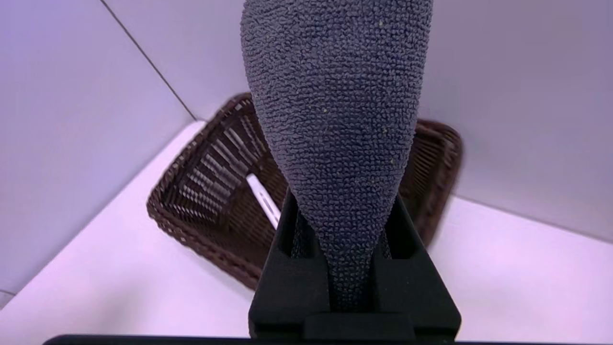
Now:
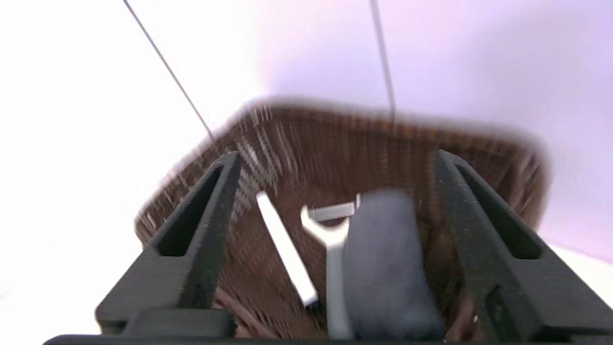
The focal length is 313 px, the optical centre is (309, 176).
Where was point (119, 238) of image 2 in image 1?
[120, 215]
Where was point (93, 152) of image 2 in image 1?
[84, 137]
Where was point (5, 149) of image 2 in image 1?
[1, 142]
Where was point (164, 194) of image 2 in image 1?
[163, 175]
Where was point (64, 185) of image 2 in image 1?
[61, 170]
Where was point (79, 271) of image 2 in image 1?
[89, 246]
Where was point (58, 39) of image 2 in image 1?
[34, 30]
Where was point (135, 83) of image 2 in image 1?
[115, 67]
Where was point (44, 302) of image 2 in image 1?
[63, 275]
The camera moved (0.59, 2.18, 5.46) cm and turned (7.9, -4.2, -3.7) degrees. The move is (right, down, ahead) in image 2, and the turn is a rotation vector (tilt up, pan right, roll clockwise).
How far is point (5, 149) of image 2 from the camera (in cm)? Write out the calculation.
Match in image 1: (1, 142)
Lens distortion: small
With the camera's turn undone = (1, 142) rotated by (-7.9, 4.2, 3.7) degrees = (47, 168)
Parallax in x = 47 - 5 = 42 px
Pixels from centre = 47 - 309 = -262 px
Depth = (focal length * move right - pixels from centre * move ahead) / parallax = (313 * 0.59 - (-262) * 5.46) / 42 = (184.67 - (-1430.52)) / 42 = 1615.19 / 42 = 38.5 cm
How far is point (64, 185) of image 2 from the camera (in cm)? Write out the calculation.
Match in image 1: (61, 170)
Lens distortion: small
With the camera's turn undone = (61, 170) rotated by (-7.9, 4.2, 3.7) degrees = (95, 198)
Parallax in x = 95 - 64 = 31 px
Pixels from centre = 95 - 309 = -214 px
Depth = (focal length * move right - pixels from centre * move ahead) / parallax = (313 * 0.59 - (-214) * 5.46) / 31 = (184.67 - (-1168.44)) / 31 = 1353.11 / 31 = 43.6 cm
